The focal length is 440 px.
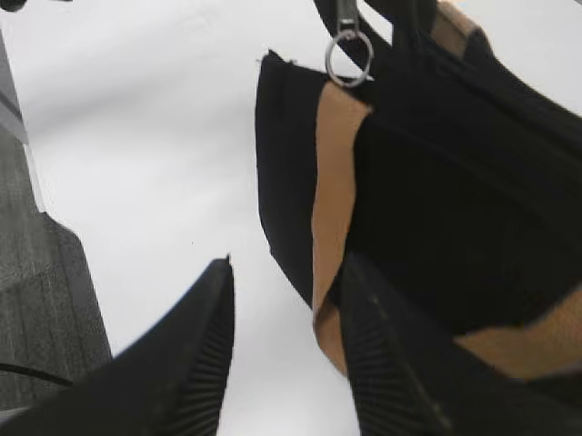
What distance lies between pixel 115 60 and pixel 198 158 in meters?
0.192

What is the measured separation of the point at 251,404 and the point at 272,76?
222mm

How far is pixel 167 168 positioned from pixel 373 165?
268 mm

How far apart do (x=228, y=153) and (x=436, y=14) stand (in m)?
0.244

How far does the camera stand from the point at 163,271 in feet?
1.235

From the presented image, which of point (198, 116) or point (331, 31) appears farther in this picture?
point (198, 116)

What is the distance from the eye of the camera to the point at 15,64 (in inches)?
21.70

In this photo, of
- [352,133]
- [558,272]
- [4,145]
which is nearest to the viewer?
[558,272]

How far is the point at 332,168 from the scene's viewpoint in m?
0.234

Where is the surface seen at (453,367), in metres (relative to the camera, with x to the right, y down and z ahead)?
(0.026, 0.027, 0.072)

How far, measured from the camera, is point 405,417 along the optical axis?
67mm

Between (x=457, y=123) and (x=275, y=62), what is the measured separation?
96 millimetres

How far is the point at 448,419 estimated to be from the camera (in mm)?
57

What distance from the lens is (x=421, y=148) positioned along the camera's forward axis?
0.199 meters

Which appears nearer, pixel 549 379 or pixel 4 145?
pixel 549 379

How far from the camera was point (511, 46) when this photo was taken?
43.8 cm

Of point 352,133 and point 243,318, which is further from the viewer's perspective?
point 243,318

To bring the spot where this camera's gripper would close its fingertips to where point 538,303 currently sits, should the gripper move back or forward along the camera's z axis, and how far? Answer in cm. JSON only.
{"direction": "forward", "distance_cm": 5.3}

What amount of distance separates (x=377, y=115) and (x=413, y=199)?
0.042 meters

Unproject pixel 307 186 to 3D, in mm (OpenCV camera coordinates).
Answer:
(9, -9, 261)

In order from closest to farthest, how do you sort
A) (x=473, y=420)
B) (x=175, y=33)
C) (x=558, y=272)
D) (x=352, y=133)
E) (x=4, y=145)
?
(x=473, y=420) → (x=558, y=272) → (x=352, y=133) → (x=175, y=33) → (x=4, y=145)

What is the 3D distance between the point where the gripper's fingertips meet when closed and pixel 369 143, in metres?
0.113

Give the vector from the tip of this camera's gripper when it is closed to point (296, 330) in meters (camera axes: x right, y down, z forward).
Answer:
(0.003, 0.071, 0.213)

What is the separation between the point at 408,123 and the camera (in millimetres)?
203

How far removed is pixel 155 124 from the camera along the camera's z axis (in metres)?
0.462

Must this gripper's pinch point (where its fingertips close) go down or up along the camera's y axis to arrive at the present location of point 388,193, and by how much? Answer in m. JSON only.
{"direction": "up", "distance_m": 0.030}

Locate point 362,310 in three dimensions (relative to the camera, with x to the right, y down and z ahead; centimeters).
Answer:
(1.5, 2.3, 9.6)
